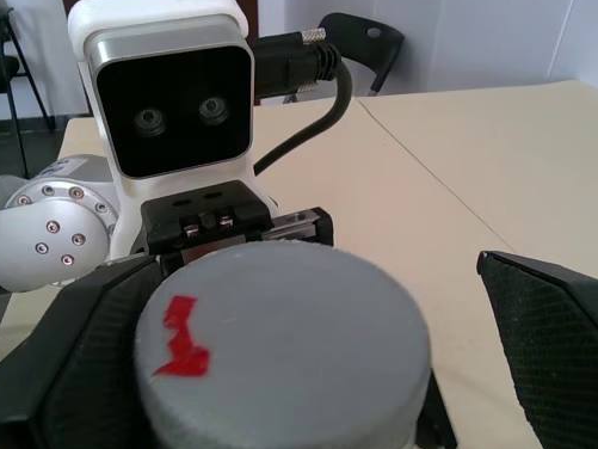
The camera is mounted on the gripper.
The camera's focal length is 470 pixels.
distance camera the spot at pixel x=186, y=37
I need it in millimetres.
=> 116 mm
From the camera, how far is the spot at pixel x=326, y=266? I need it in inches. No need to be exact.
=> 3 in
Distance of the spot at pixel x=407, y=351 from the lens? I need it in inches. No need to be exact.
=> 3 in
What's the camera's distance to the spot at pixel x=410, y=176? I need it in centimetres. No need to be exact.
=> 50 cm
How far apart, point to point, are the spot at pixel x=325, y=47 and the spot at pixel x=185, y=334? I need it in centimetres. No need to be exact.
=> 11 cm
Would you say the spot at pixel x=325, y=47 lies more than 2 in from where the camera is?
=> yes
